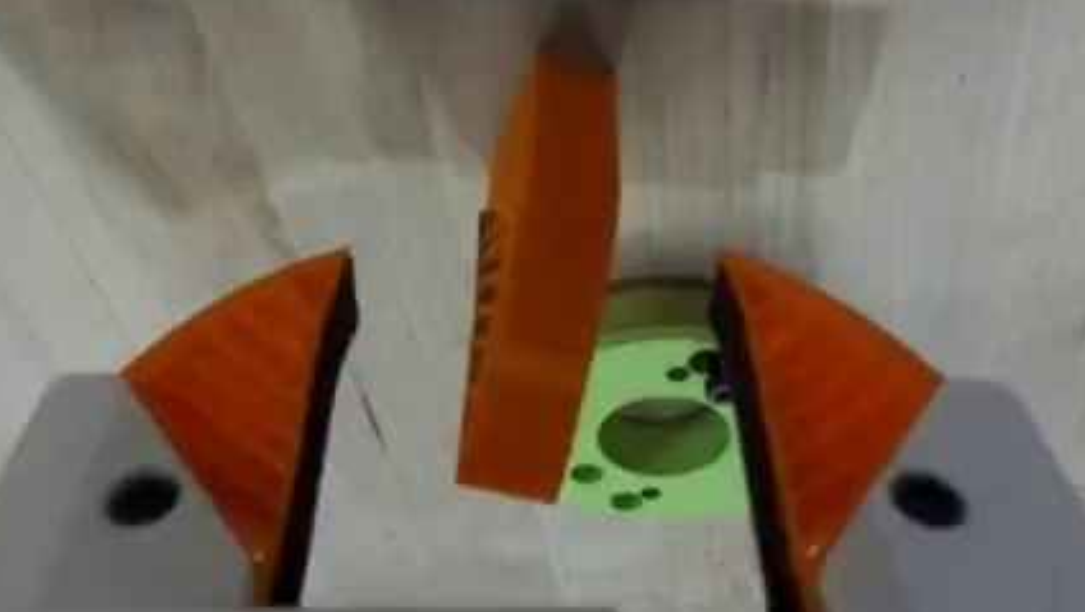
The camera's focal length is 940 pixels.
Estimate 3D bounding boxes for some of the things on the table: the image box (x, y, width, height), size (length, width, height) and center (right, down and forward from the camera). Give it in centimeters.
- orange block: [455, 54, 164, 448]; [4.0, 2.2, 8.8]; [0.0, -1.3, 18.9] cm

